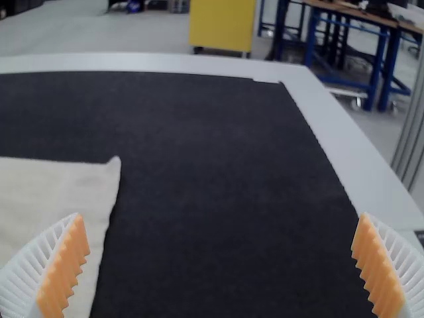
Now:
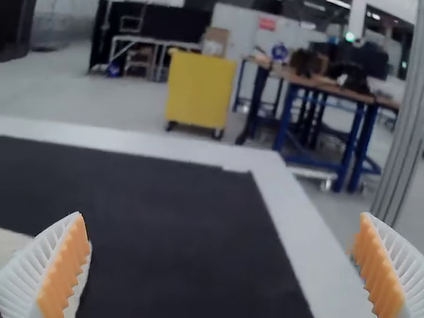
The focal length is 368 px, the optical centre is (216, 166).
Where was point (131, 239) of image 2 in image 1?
[162, 151]
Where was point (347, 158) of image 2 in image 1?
[375, 79]
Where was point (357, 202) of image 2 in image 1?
[388, 121]
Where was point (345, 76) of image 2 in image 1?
[366, 2]
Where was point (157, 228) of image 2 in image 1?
[189, 138]
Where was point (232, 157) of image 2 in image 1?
[262, 70]
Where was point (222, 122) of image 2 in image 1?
[248, 46]
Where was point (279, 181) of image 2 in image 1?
[311, 91]
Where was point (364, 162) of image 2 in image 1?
[392, 83]
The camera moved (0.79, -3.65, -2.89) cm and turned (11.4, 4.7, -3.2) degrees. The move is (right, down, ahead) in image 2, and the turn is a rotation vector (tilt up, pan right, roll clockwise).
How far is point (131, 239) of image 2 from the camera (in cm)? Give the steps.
In image 1: (162, 151)
Lens distortion: too large to triangulate
Depth: about 54.7 cm
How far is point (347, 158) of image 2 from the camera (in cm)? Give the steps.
In image 1: (375, 79)
Lens distortion: too large to triangulate
Depth: about 326.0 cm
